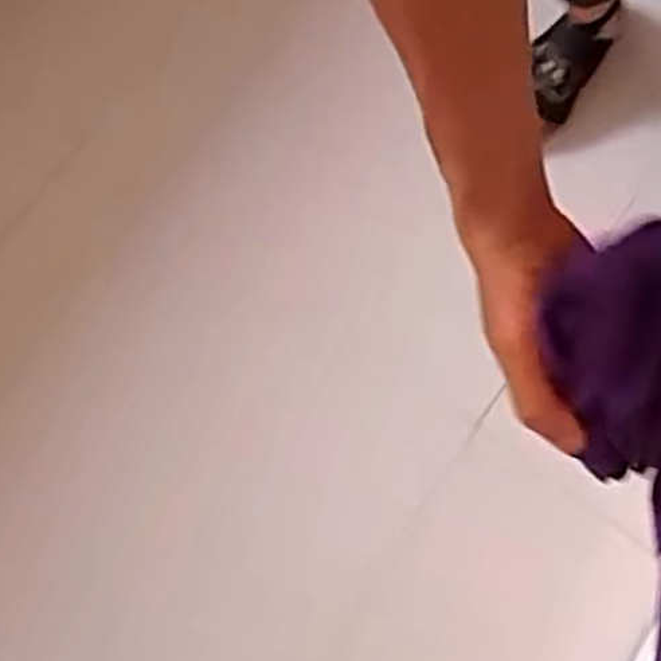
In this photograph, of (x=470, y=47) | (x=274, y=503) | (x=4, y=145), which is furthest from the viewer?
(x=4, y=145)

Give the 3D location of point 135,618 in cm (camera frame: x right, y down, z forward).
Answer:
(-21.9, 32.5, 122.4)

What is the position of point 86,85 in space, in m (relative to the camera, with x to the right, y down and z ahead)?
(-0.394, -0.401, 1.661)

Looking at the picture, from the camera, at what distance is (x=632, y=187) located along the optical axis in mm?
1163

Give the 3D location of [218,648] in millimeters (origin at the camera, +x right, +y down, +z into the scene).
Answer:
(-124, 360, 1222)

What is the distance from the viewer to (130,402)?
4.150 ft

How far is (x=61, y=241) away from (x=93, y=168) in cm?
13.1

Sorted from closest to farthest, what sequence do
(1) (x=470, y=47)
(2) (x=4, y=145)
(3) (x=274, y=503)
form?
(1) (x=470, y=47) → (3) (x=274, y=503) → (2) (x=4, y=145)

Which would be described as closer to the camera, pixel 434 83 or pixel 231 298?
pixel 434 83

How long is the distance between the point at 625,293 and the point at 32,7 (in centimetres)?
136.9

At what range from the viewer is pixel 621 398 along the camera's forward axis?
17.84 inches

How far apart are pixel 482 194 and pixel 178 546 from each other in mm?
875

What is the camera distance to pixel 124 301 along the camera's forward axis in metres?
1.37

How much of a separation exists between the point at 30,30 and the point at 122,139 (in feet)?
0.76

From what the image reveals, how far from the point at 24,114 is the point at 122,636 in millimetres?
847

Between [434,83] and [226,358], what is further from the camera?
[226,358]

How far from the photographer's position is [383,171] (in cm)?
131.6

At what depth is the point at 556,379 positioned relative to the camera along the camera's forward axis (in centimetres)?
46.2

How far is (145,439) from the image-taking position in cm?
125.0

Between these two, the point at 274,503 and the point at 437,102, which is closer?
the point at 437,102

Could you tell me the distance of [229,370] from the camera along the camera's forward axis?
4.279ft

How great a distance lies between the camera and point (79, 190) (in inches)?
60.30

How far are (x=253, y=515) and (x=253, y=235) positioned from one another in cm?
36.6
